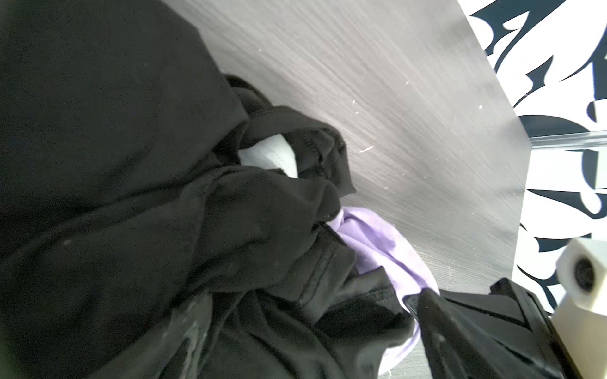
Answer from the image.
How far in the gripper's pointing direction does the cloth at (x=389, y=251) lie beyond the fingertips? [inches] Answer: Roughly 2.9 inches.
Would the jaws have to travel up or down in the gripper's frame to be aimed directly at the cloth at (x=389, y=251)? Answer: Down.
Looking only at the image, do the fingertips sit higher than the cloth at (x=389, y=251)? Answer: No.
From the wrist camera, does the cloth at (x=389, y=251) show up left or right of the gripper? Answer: Right.
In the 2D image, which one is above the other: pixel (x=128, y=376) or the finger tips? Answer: The finger tips.
